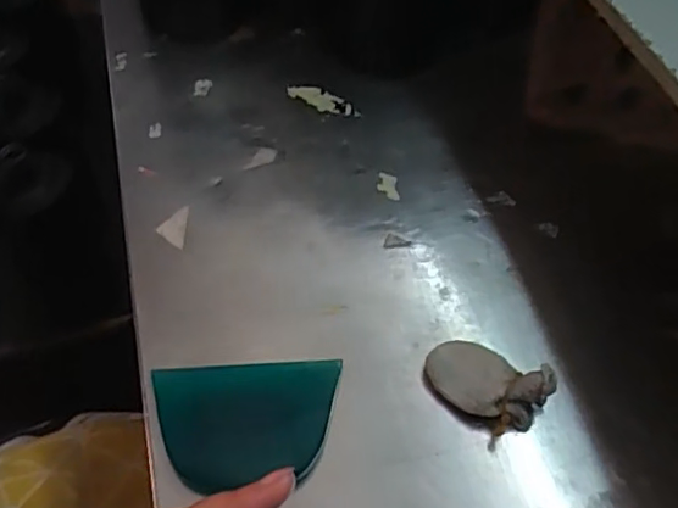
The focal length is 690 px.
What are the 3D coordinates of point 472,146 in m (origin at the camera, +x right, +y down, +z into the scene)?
(0.081, -0.066, 0.425)

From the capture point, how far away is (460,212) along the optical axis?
38.9cm

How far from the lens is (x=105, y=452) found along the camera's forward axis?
438 mm

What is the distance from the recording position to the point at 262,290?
35.4 cm

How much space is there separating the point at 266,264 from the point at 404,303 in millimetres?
76

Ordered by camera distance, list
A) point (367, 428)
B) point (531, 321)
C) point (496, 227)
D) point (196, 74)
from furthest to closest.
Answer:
point (196, 74) > point (496, 227) > point (531, 321) > point (367, 428)

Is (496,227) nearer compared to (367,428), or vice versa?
(367,428)

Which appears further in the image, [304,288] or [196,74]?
[196,74]

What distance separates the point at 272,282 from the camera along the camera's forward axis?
358mm

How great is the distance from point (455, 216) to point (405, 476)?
15.1 centimetres

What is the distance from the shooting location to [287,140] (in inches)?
16.74

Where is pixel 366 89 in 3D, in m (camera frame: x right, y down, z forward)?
(0.018, -0.108, 0.456)

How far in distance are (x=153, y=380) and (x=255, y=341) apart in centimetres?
5.1

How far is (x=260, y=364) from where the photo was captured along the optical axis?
1.076ft

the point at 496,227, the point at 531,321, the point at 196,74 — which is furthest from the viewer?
the point at 196,74

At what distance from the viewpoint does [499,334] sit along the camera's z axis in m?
0.343

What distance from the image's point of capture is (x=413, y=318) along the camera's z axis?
34.4cm

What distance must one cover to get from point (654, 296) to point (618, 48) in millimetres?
137

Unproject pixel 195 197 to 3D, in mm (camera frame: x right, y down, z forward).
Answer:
(-82, -32, 394)

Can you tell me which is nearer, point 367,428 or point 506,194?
point 367,428

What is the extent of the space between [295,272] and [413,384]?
86 millimetres

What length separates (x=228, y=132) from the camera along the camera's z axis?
1.408ft

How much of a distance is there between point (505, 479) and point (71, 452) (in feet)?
0.890
